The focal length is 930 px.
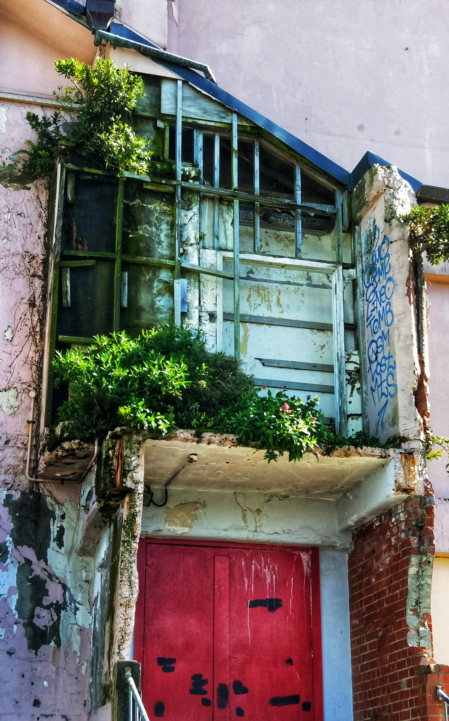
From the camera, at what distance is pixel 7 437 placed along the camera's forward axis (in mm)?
9147

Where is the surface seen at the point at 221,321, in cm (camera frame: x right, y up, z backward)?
(-3, 39, -938)

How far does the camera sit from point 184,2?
12327mm

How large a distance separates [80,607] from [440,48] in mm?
9082

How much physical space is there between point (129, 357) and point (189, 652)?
3021 mm

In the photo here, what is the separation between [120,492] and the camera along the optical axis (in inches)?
308

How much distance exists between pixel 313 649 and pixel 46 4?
288 inches

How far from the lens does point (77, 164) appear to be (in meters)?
9.44

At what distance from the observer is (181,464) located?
341 inches

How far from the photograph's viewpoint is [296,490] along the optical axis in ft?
31.2

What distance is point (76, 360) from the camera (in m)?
8.06

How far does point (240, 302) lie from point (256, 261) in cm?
47

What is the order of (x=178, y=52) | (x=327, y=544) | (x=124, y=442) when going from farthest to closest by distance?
(x=178, y=52) → (x=327, y=544) → (x=124, y=442)

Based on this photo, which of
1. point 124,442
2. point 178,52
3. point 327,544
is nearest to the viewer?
point 124,442

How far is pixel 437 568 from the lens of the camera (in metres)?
10.4

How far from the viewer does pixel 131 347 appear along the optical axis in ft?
26.8

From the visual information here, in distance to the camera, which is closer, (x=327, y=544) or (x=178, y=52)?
(x=327, y=544)

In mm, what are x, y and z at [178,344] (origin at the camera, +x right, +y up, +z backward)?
(-422, 147, -8455)

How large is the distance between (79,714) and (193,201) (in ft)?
16.9

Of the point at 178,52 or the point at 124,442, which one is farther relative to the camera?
the point at 178,52

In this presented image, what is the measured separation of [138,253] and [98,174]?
3.03 ft

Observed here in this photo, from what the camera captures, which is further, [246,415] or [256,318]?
[256,318]

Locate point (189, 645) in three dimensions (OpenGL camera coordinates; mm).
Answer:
(-337, -2770, -8999)
